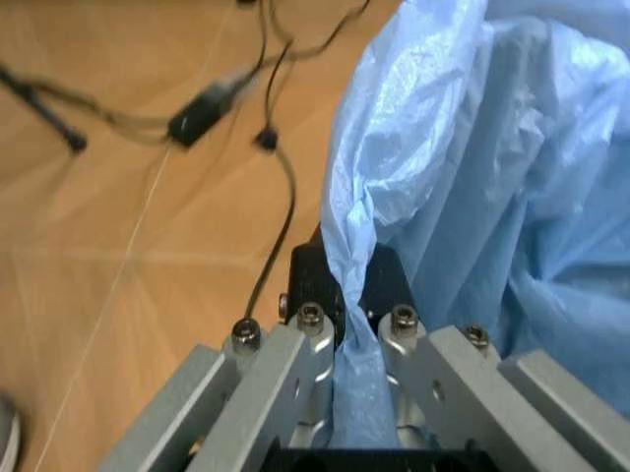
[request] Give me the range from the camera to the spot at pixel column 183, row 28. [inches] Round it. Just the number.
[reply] 33
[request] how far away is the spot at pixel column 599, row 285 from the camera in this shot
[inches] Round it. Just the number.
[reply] 6
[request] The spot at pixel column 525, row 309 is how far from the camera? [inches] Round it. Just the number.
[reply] 6
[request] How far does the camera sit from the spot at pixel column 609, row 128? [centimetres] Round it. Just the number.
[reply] 13
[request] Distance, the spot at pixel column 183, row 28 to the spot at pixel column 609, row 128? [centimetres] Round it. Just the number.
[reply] 94
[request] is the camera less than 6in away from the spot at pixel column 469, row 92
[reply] Yes
